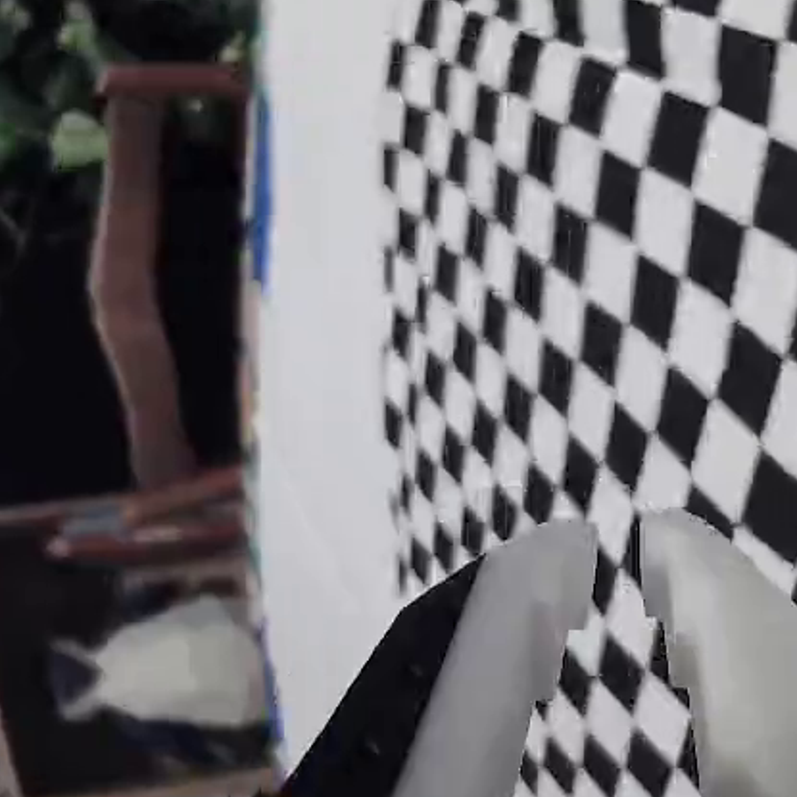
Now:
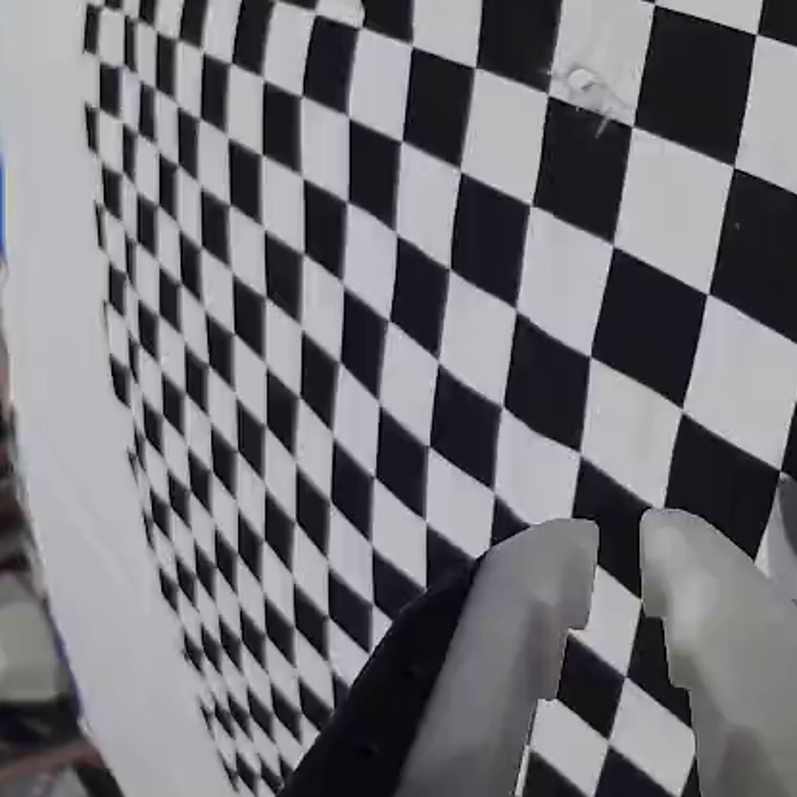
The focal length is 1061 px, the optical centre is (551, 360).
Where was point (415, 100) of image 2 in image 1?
[768, 189]
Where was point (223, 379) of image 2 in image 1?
[518, 438]
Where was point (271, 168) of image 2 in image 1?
[602, 237]
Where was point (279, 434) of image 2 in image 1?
[573, 499]
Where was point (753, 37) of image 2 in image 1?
out of view
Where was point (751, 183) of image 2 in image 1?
out of view
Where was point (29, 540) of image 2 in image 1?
[251, 567]
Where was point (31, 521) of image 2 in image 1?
[258, 549]
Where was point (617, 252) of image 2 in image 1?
out of view
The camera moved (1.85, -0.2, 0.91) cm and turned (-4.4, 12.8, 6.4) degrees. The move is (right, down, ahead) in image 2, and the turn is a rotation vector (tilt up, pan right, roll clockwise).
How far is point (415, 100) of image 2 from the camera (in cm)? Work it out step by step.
In image 1: (768, 189)
Lens distortion: too large to triangulate
Depth by eye ≈ 20.0 cm
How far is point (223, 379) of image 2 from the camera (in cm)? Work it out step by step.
In image 1: (518, 438)
Lens distortion: too large to triangulate
Depth by eye ≈ 30.9 cm
